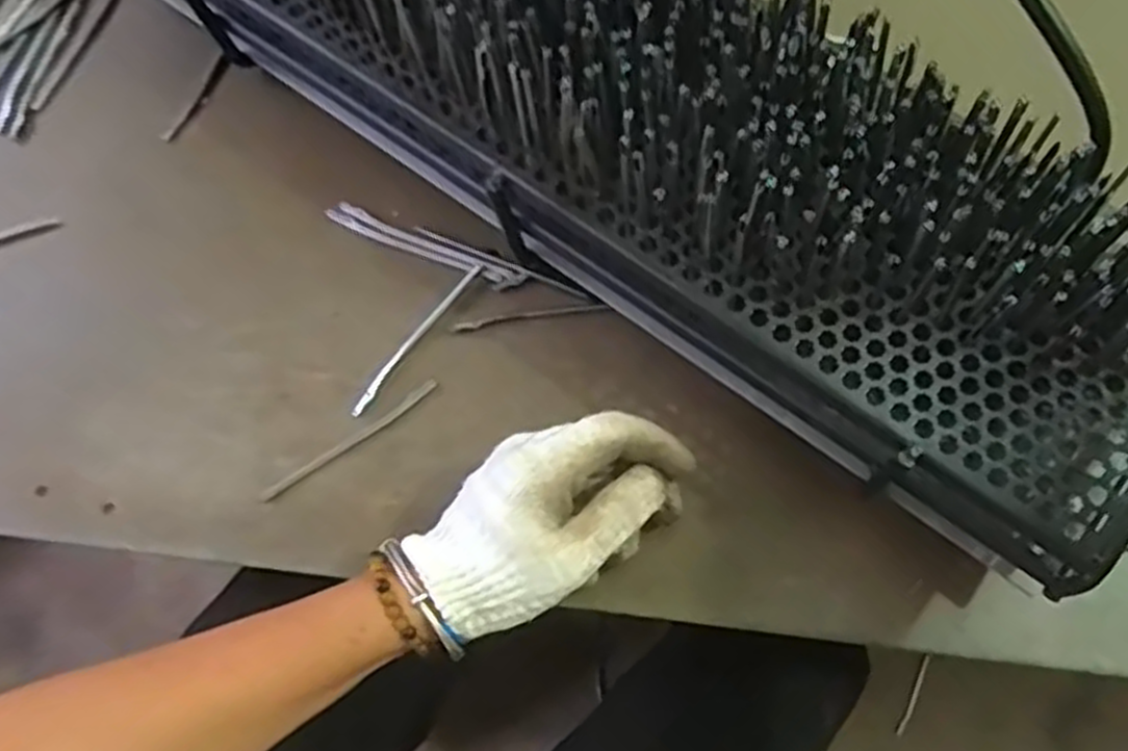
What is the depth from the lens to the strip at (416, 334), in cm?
43.8
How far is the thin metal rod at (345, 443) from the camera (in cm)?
42.7
